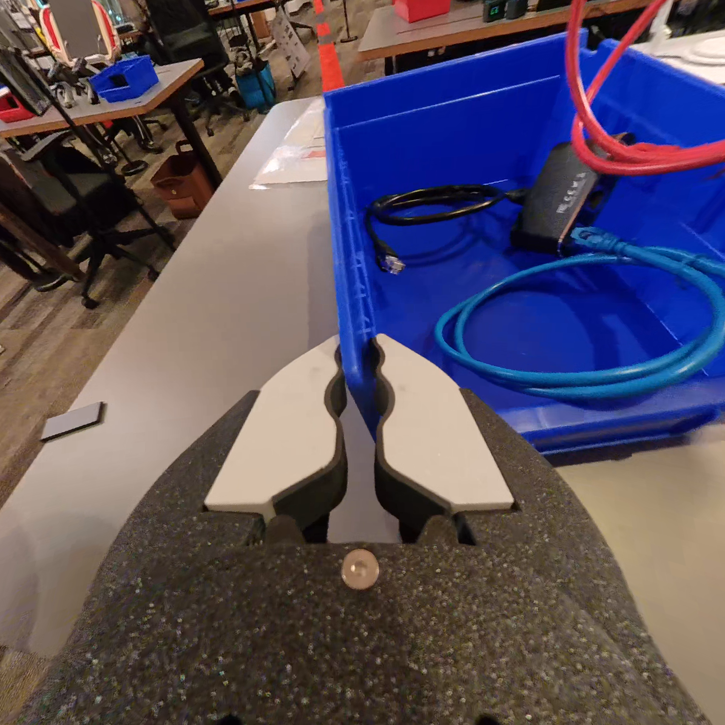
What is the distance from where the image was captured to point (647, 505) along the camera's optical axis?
6.00 inches

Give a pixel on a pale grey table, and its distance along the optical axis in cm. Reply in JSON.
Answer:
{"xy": [235, 274], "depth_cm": 30.8}

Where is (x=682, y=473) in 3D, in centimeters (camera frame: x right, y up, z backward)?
(16.6, -5.7, -15.7)

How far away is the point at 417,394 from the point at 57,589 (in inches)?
9.46

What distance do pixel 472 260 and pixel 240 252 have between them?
23.9cm

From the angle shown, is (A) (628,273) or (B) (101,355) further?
(B) (101,355)

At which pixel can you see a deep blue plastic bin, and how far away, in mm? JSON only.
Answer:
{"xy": [431, 118], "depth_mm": 270}

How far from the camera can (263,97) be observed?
10.147ft

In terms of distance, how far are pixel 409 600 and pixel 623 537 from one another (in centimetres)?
16.4

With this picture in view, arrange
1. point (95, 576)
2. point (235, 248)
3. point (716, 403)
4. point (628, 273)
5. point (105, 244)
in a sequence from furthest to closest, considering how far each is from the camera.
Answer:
point (105, 244), point (235, 248), point (628, 273), point (95, 576), point (716, 403)

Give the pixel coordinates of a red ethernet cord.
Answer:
(580,118)

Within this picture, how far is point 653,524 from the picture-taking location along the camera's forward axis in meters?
0.148

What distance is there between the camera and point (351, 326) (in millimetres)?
122

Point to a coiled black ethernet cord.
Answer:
[431,204]

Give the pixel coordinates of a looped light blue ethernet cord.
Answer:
[588, 376]

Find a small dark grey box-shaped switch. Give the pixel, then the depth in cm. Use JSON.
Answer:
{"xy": [557, 200], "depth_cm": 21.8}

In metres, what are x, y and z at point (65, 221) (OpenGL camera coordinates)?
(-1.449, 0.688, -1.484)

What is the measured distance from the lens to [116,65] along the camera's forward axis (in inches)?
66.37

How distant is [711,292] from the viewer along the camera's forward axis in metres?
0.138

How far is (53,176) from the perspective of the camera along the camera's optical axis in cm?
153.4

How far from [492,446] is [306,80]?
186.45 inches

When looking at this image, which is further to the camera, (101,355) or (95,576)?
(101,355)

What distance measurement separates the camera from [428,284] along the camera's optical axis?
0.254m
